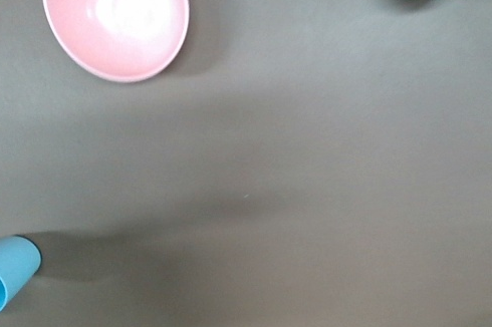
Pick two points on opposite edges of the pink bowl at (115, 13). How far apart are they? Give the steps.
Physical size ≈ 12.9 cm
Edges: (48, 21), (188, 21)
Apparent size = 188 - 48 = 140 px
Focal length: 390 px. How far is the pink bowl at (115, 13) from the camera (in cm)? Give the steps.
Depth = focal length * physical size / apparent size = 390 * 12.9 / 140 = 35.9 cm
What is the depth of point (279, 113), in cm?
44.5
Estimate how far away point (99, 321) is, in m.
0.535
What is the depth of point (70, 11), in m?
0.374
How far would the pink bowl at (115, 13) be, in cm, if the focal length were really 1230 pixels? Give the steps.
Depth = focal length * physical size / apparent size = 1230 * 12.9 / 140 = 113.3 cm
